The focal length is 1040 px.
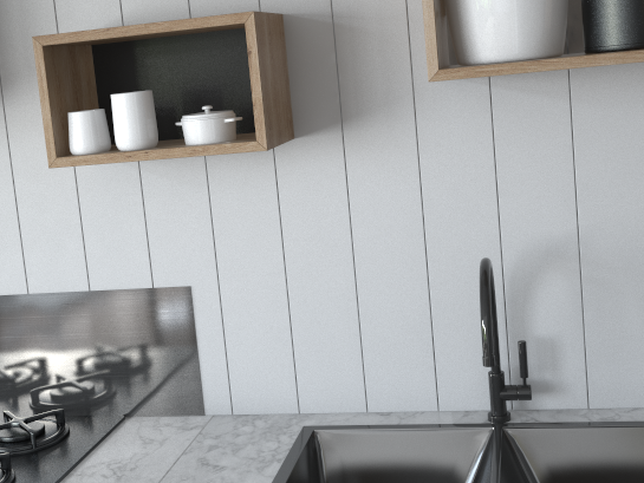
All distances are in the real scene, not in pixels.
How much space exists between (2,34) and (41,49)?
12.8 inches

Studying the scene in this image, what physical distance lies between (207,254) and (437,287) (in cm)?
50

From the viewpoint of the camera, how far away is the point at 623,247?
6.94ft

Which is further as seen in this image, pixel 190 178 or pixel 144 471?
pixel 190 178

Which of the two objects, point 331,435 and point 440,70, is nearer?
point 440,70

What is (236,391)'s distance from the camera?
233cm

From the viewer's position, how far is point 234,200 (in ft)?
7.36

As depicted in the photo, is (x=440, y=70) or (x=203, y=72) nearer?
(x=440, y=70)

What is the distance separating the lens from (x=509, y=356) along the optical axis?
220cm

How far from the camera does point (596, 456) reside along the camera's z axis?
81.9 inches

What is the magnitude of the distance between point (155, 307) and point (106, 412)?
28 centimetres

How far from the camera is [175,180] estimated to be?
2.26 metres

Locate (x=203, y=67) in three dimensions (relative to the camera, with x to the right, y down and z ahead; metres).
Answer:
(-0.25, -0.37, 2.20)

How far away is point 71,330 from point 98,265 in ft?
0.56

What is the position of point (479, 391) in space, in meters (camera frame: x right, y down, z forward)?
(0.33, 0.31, 2.22)

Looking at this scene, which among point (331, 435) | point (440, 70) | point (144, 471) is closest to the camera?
point (440, 70)

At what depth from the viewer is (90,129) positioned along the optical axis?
2.03 metres

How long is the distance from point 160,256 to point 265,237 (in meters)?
0.25

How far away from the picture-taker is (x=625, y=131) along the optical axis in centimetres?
207

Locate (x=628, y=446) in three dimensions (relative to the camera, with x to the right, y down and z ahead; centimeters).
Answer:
(59, 40, 207)

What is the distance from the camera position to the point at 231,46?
7.15ft

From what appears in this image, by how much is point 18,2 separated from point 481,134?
41.1 inches

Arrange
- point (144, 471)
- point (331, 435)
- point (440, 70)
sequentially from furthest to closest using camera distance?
1. point (331, 435)
2. point (144, 471)
3. point (440, 70)
